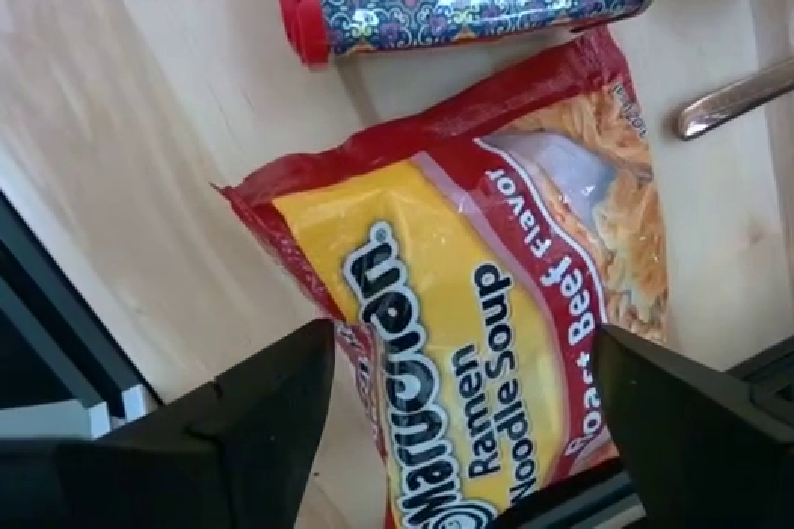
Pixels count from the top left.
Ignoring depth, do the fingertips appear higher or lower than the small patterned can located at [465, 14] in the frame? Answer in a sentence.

In the frame, the fingertips appear lower than the small patterned can located at [465, 14].

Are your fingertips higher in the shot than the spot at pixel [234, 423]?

Yes.

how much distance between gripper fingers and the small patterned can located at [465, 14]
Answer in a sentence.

The gap between the jaw tips and the small patterned can located at [465, 14] is about 7.0 cm.

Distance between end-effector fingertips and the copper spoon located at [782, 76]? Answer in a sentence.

The distance separating the copper spoon located at [782, 76] from the fingertips is 15.4 cm.

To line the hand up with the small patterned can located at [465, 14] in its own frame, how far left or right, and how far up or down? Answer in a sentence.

The gripper should go 0.1 cm to the left and 6.8 cm up.

